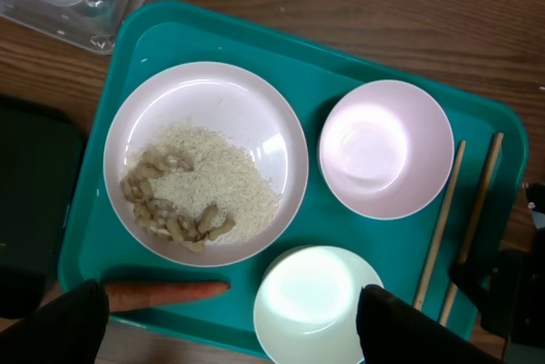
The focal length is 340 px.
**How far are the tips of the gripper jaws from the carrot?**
About 23.6cm.

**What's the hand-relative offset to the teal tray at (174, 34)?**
Left by 5.6cm, up by 5.6cm and forward by 27.1cm.

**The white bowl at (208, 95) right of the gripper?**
No.

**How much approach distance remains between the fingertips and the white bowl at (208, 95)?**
About 24.6cm.

